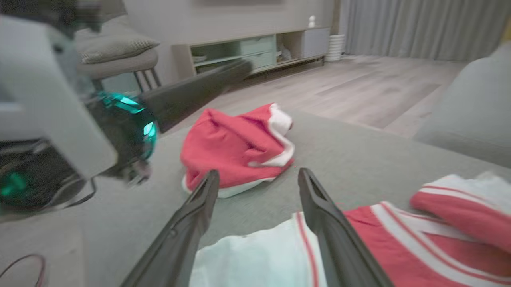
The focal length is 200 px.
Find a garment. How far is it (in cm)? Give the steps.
Pixel: (238, 144)
Edges: (180, 156), (294, 146)
Apparent size = √((294 - 180)² + (156 - 146)²) = 114 px
Real size ≈ 16.4 cm
Distance from the camera = focal length · real size / apparent size = 200 · 16.4 / 114 = 28.8 cm
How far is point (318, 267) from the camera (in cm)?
15.6
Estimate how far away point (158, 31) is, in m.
1.771
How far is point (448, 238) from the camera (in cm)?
16.3
